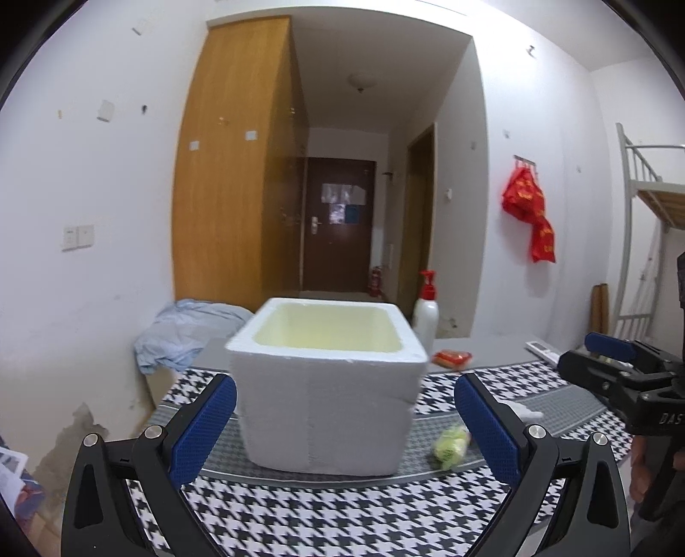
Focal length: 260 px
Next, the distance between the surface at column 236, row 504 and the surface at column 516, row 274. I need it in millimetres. 1743 millimetres
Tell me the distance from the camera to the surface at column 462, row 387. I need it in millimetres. 101 millimetres
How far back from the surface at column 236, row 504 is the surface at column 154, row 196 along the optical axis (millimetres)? 866 millimetres
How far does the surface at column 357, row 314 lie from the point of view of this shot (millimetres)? 371 millimetres
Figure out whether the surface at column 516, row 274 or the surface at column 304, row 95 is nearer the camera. The surface at column 516, row 274
